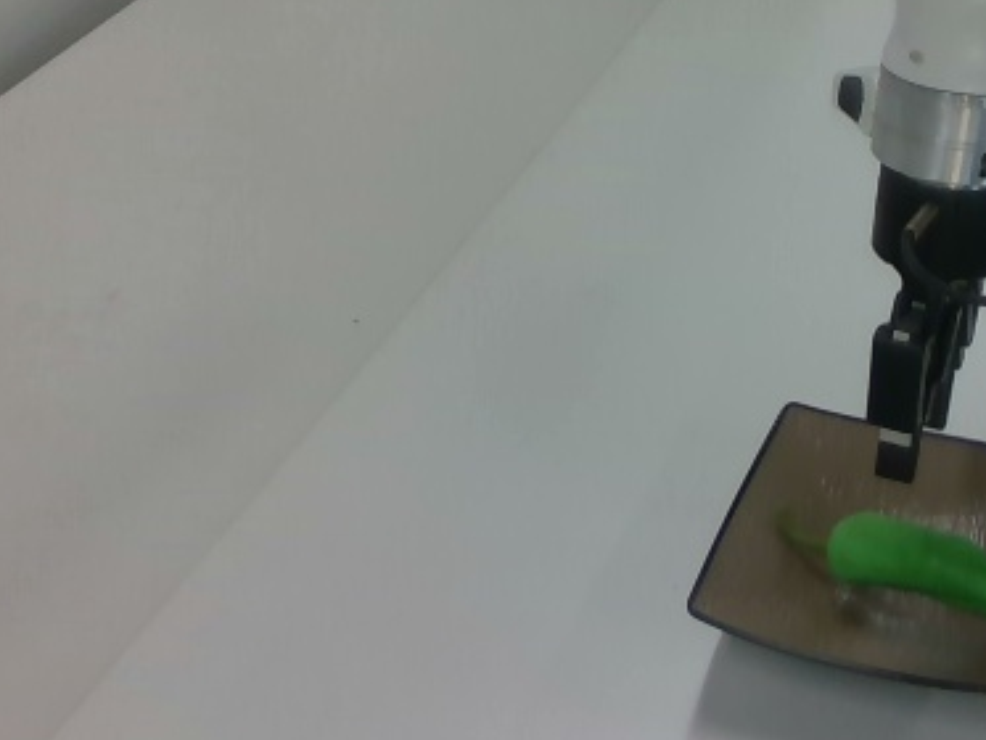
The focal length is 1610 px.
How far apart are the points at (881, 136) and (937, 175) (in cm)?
3.8
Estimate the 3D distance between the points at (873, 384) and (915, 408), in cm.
2.5
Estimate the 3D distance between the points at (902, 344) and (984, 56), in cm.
14.7
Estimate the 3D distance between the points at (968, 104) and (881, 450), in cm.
20.0
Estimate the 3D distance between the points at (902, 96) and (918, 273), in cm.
9.3
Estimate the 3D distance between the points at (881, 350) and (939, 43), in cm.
15.5
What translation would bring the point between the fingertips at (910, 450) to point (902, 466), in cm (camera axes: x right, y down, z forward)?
-1.1, 0.6, -4.4
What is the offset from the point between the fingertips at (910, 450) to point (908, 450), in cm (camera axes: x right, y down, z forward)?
-0.9, -0.3, -4.5
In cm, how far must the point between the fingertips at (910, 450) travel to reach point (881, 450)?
4.8
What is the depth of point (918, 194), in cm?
80.6
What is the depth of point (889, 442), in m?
0.863
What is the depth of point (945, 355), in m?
0.845
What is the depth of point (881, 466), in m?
0.872
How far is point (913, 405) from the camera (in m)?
0.824
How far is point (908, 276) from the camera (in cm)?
82.5
